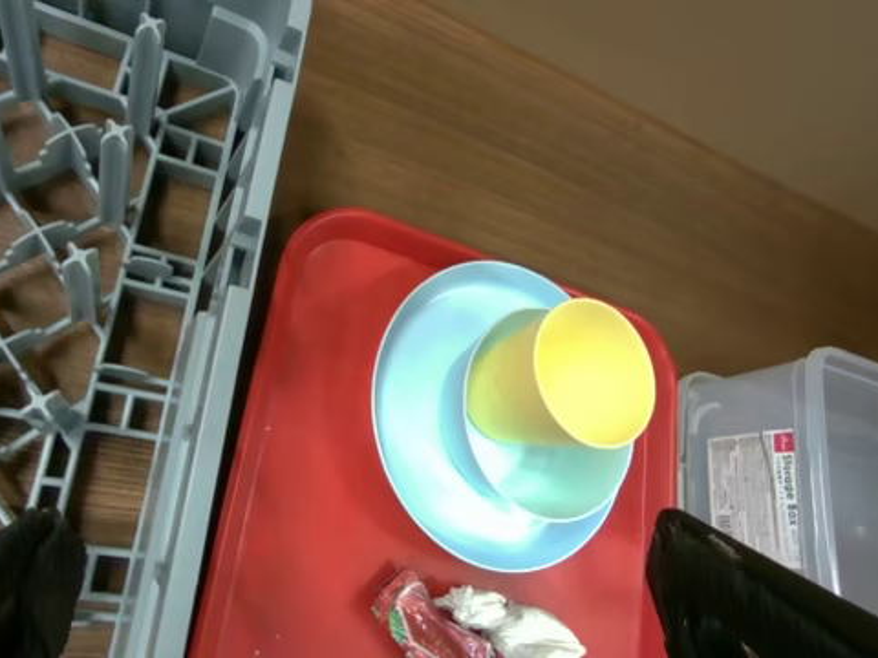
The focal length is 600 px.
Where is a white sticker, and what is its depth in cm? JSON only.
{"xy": [752, 457], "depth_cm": 37.3}
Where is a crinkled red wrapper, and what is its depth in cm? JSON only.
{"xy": [414, 613], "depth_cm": 31.3}
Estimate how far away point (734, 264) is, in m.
0.511
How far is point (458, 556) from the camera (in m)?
0.323
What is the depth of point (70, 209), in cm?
30.1
